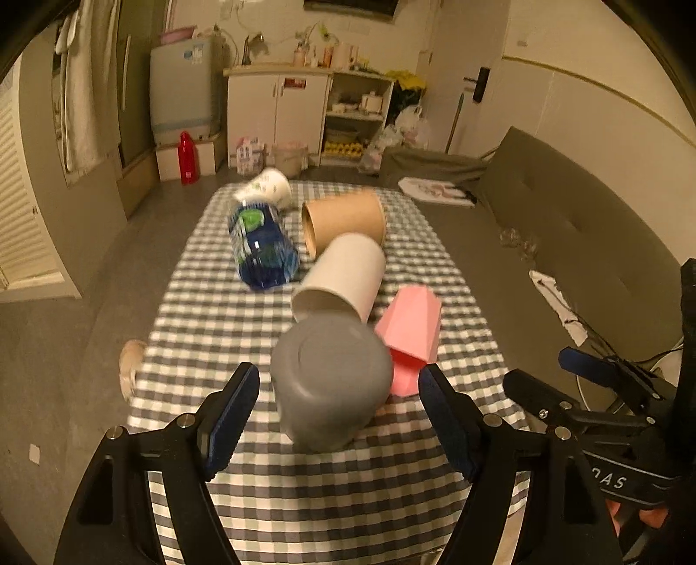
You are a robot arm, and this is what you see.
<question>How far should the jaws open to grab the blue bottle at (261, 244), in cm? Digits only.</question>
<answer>5.9</answer>
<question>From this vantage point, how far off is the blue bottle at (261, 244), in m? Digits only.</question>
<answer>0.255</answer>
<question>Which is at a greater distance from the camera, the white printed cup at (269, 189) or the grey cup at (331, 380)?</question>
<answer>white printed cup</answer>
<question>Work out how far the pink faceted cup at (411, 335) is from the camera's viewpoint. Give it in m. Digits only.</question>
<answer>0.204</answer>
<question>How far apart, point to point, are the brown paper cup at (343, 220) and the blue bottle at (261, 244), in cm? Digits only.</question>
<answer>10.1</answer>
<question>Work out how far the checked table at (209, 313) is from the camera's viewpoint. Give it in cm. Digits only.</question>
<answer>26.1</answer>
